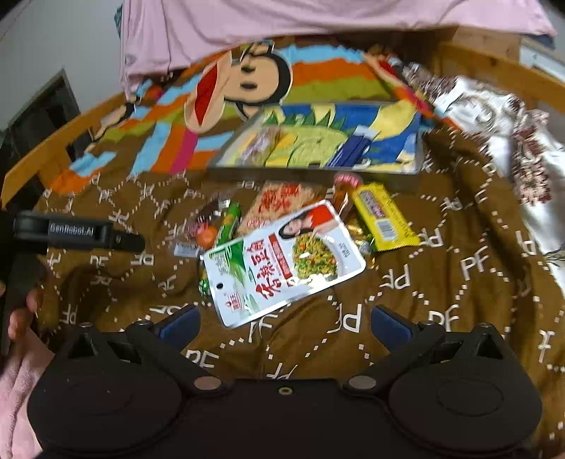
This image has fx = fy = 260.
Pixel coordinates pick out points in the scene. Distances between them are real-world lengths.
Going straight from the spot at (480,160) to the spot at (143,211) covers 500 mm.
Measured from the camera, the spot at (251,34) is 649 mm away.
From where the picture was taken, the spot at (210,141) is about 544 mm away.
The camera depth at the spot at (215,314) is 257 mm.
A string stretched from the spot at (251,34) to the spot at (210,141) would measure 462 mm.
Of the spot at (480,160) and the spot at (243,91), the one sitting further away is the spot at (243,91).
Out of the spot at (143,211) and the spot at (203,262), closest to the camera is the spot at (203,262).
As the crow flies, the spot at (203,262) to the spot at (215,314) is 69 mm.
